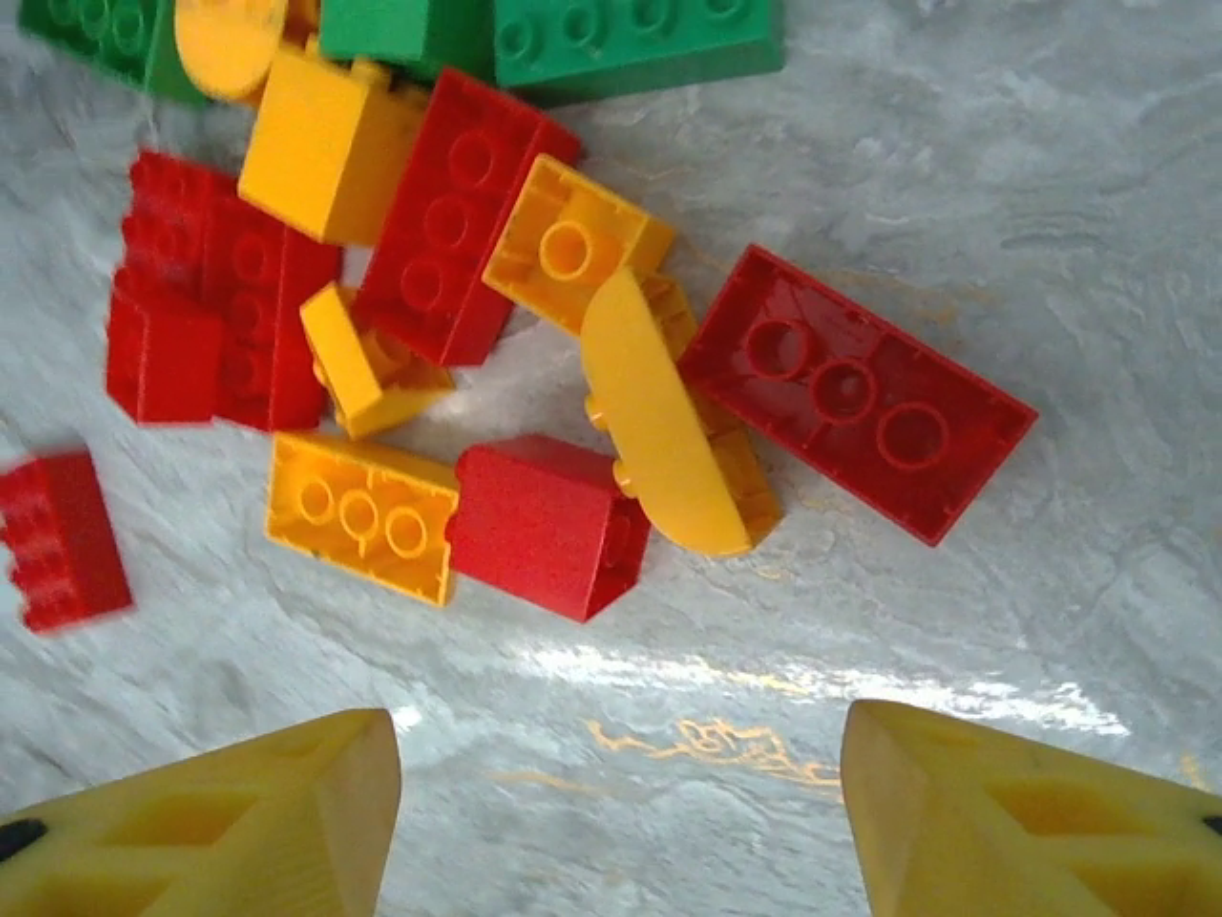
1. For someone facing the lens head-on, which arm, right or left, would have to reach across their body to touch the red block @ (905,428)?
Right
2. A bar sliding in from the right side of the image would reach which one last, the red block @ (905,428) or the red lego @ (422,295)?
The red lego
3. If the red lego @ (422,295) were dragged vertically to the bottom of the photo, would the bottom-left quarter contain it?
Yes
